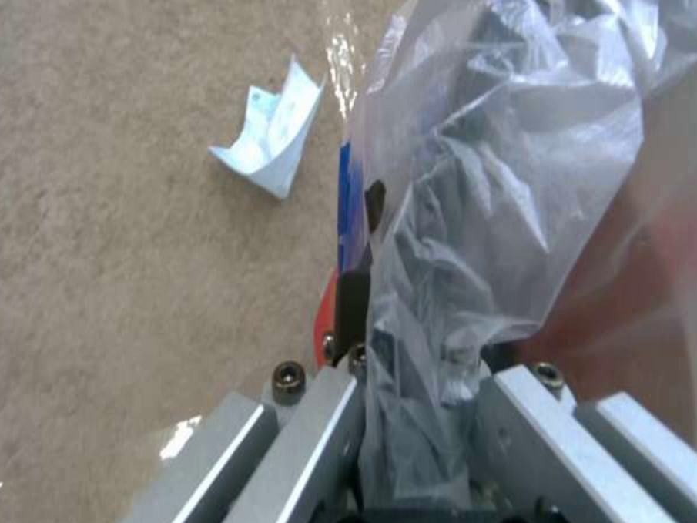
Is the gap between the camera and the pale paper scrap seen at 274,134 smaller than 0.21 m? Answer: No
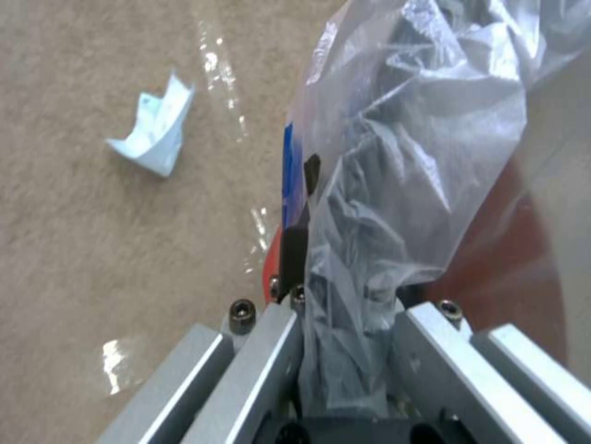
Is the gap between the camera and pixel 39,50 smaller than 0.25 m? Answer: No
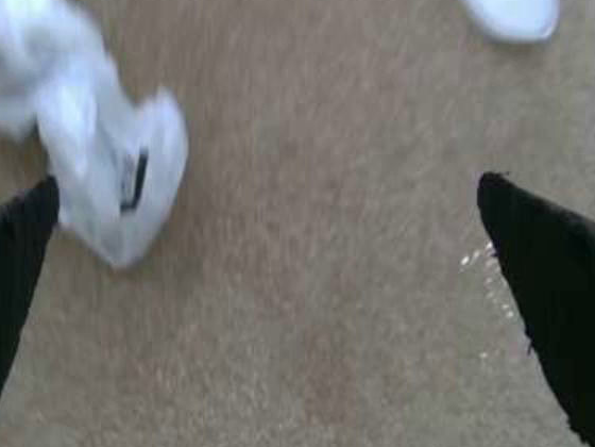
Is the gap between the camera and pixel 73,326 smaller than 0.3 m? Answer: Yes
